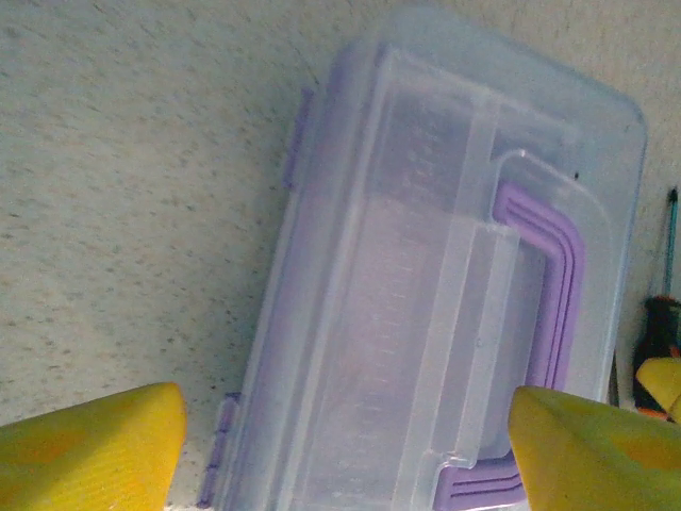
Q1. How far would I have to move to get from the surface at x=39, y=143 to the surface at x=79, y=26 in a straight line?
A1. Approx. 2.8 inches

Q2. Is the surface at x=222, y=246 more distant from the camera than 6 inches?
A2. Yes

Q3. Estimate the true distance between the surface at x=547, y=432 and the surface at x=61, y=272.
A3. Approx. 9.6 inches

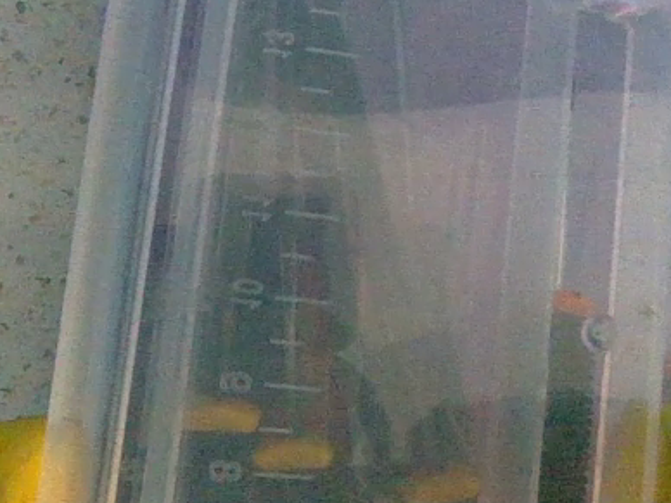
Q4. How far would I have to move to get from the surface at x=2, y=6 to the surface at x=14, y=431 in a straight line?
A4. Approx. 5.4 inches

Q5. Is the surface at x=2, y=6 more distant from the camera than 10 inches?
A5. No

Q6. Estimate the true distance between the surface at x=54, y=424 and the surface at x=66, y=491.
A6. Approx. 0.4 inches

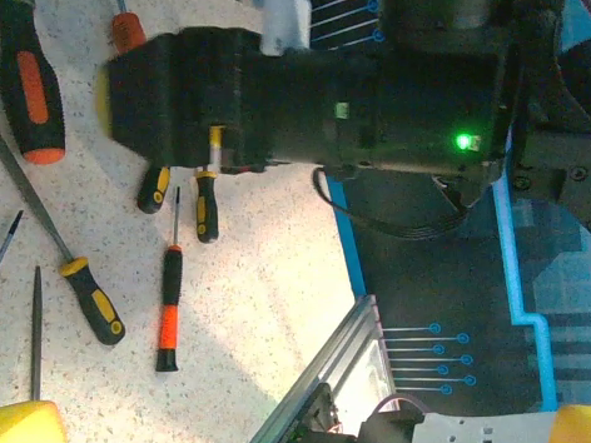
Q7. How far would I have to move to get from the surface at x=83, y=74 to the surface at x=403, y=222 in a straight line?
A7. Approx. 19.1 inches

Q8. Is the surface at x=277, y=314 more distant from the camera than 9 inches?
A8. Yes

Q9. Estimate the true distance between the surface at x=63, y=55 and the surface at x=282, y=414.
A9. Approx. 14.8 inches

